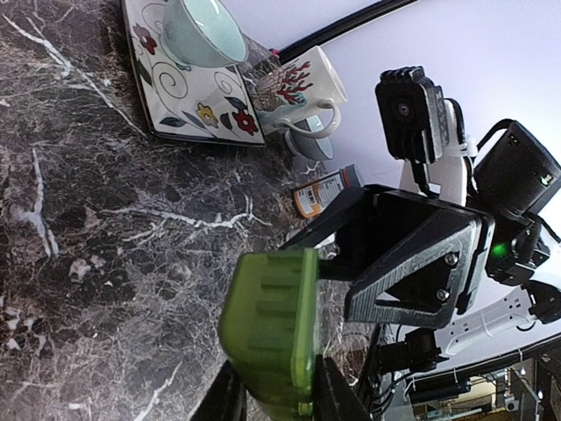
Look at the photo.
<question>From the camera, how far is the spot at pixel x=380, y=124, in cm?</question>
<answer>70.3</answer>
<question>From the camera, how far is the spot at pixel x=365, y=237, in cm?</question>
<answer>19.7</answer>
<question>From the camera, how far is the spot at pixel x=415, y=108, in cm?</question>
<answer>14.6</answer>
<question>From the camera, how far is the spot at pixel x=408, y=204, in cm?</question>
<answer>16.8</answer>
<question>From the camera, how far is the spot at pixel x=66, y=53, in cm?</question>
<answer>18.1</answer>
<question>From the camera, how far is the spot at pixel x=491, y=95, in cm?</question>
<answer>56.7</answer>
